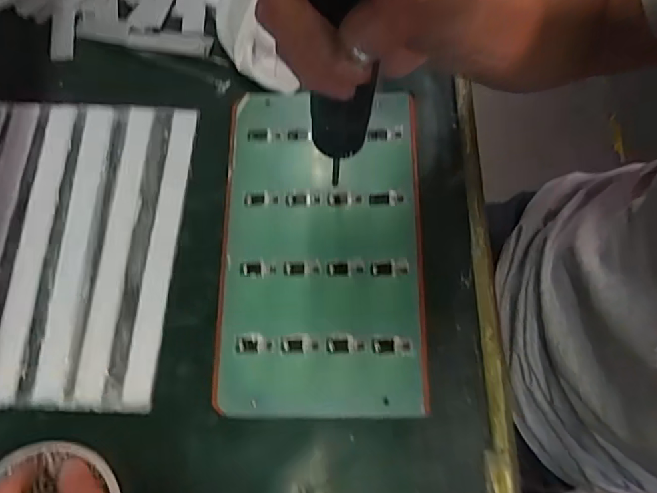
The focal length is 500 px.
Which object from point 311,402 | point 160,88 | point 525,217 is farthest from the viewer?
point 525,217

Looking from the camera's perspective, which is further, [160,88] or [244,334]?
[160,88]

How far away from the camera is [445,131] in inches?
16.92

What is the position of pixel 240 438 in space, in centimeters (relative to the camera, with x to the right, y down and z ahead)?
(-6.2, 13.6, 36.0)

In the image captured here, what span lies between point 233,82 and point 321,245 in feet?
0.585

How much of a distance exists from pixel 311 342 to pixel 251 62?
0.825ft

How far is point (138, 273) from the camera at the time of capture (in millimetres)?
398

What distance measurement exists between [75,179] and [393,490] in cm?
34.8

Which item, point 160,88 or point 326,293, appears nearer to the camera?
point 326,293

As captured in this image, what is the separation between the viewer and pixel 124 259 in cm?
40.4

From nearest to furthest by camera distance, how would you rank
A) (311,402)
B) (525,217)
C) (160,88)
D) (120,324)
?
(311,402) < (120,324) < (160,88) < (525,217)

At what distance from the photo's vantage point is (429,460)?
0.356 m

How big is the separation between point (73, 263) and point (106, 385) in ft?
0.329

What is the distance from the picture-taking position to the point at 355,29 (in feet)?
0.603

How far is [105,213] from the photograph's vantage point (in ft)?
1.360

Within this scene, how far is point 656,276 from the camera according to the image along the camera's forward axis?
1.153 ft

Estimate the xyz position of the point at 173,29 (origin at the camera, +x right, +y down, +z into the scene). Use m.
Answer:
(-0.145, -0.203, 0.470)

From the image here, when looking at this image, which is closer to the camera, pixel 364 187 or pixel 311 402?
pixel 311 402

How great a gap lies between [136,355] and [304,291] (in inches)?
5.35

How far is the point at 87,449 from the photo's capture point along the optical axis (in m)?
0.358

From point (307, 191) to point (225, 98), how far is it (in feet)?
0.421

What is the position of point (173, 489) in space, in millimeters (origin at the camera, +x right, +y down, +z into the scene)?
(-107, 167, 348)

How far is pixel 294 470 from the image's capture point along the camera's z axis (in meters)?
0.354
